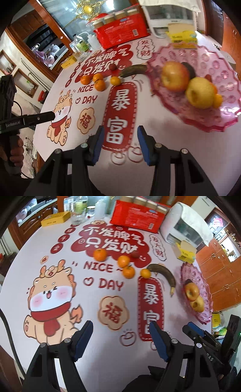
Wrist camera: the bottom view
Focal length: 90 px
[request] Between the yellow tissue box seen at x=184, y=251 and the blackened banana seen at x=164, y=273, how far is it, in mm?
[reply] I get 250 millimeters.
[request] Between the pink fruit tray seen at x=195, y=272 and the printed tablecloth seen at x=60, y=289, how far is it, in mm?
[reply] I get 568 millimeters.
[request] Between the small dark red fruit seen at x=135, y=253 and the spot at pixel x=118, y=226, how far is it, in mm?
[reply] I get 235 millimeters.
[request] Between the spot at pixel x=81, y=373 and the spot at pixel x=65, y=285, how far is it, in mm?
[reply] I get 253 millimeters.
